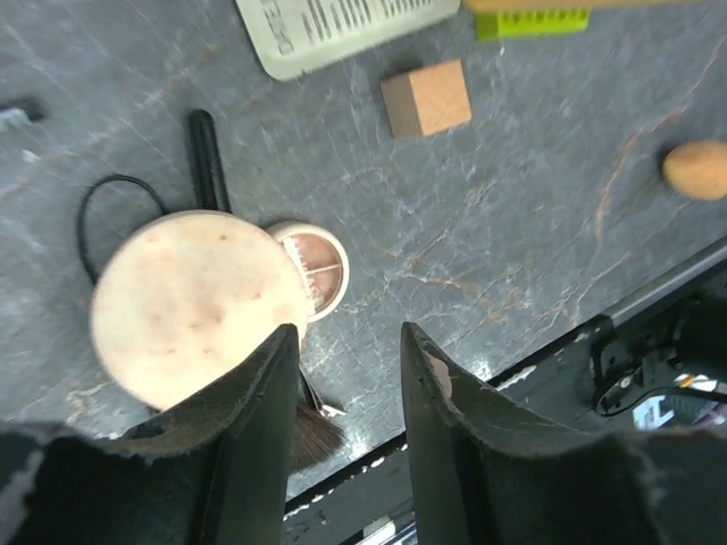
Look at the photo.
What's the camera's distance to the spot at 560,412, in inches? 14.1
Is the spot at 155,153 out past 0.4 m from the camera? no
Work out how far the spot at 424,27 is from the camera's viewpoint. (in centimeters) 25.5
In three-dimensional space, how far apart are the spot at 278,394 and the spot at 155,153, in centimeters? 15.2
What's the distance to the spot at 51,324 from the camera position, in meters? 0.207
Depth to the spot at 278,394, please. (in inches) 4.1
